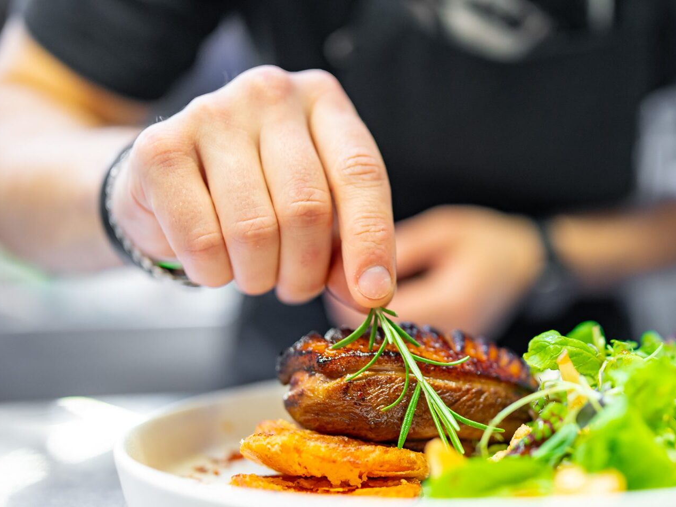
For the black beaded bracelet at column 124, row 241 versus the roasted potato wedge at column 328, row 487, the deeper object is the black beaded bracelet.
Measured from the camera, the roasted duck breast fillet at column 386, row 383 is 17.0 inches away.
The span of the rosemary sprig at column 412, row 369 from edge to edge is 1.5 inches.
The length of the roasted duck breast fillet at column 386, row 383 is about 3.9 inches.
